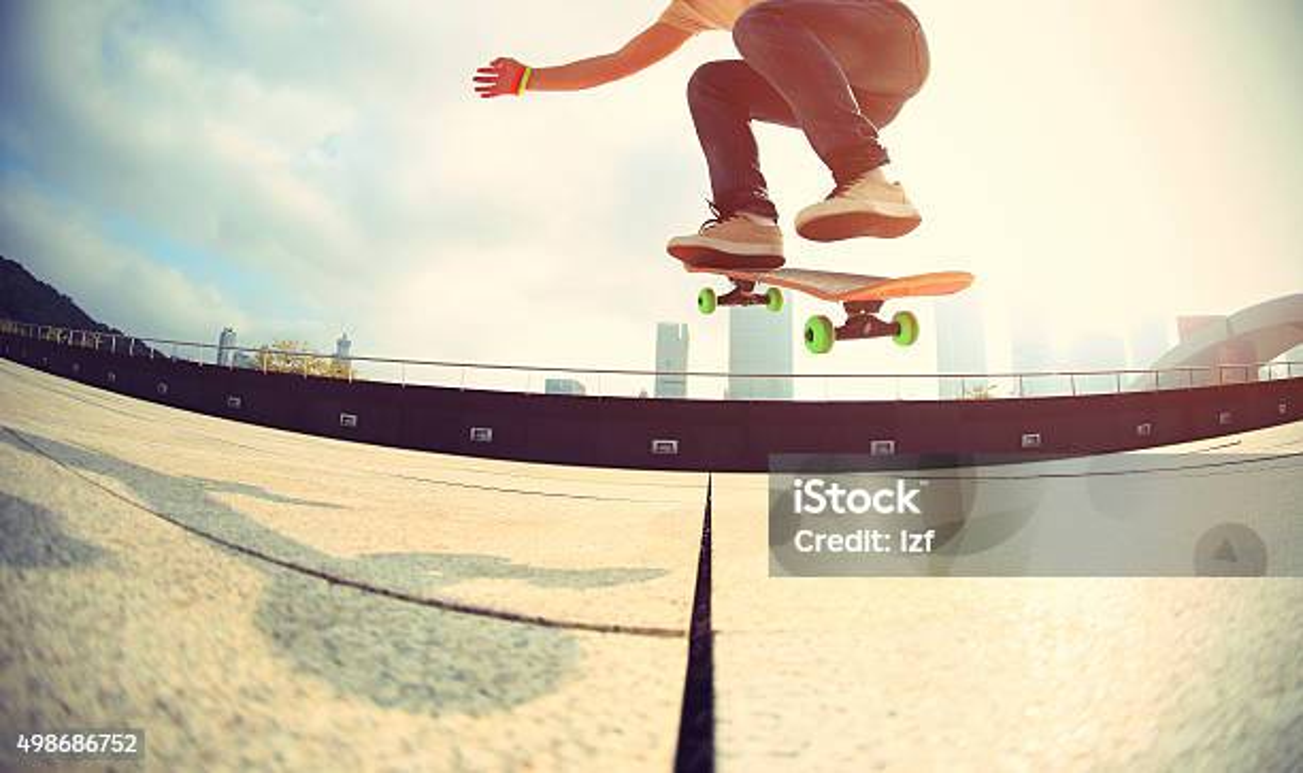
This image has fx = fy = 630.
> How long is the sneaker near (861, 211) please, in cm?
22
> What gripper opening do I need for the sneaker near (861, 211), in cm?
11
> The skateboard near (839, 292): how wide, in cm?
22
